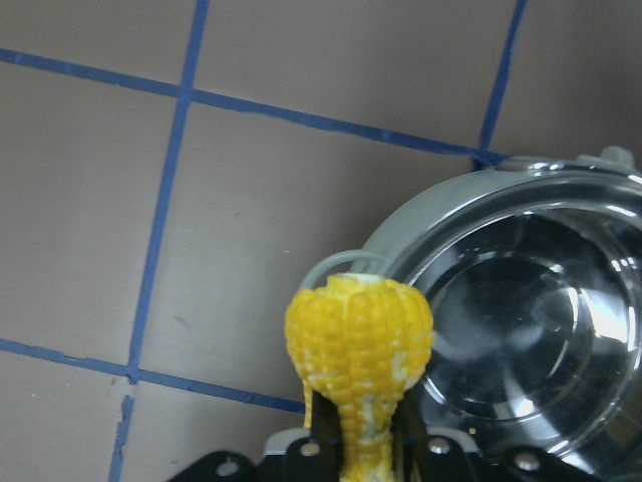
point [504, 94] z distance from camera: 0.359 meters.
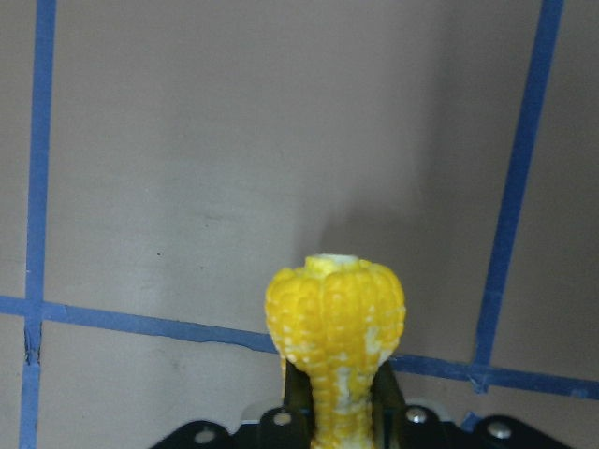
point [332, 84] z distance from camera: 0.214 meters.
